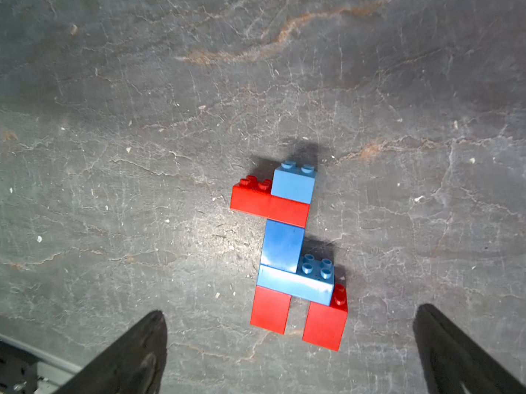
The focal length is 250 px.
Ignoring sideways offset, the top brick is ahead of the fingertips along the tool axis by 0.11m.
